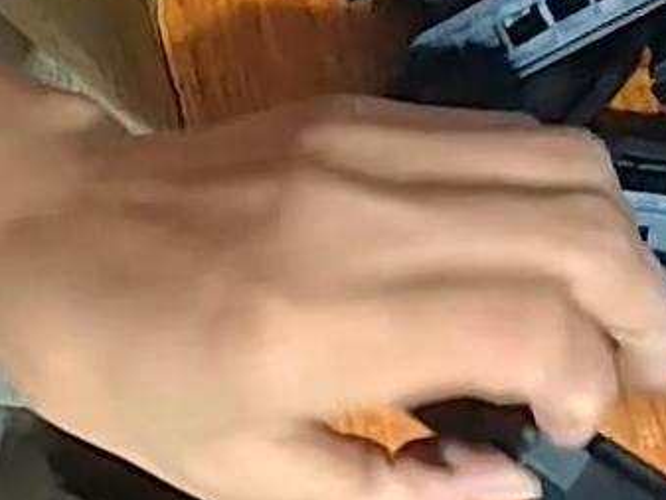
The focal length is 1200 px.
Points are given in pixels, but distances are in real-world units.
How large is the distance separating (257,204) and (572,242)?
0.162ft

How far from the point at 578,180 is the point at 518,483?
56mm

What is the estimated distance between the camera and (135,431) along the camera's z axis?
207 millimetres

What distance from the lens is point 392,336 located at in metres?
0.178

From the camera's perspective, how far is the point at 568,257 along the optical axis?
0.186 m

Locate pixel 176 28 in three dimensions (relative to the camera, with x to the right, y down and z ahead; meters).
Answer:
(-0.036, -0.051, 0.276)

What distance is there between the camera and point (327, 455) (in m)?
0.207

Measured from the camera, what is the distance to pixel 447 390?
183 millimetres

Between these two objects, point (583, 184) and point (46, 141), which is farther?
point (46, 141)

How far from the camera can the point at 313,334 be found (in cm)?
17.7

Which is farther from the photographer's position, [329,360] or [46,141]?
[46,141]

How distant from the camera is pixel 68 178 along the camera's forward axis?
0.723 feet

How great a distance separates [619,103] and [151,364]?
5.41 inches

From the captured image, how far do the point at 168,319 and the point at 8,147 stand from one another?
0.060 m

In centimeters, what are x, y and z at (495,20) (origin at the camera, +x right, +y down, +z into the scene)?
(3.3, -4.7, 24.5)

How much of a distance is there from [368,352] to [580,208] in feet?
0.137

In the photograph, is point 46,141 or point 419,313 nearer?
point 419,313

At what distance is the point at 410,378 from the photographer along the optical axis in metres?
0.180

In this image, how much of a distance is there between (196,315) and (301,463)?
0.038 metres

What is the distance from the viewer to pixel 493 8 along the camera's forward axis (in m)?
0.243

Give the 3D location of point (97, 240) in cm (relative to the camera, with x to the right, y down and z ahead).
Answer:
(-4.0, -0.2, 20.3)
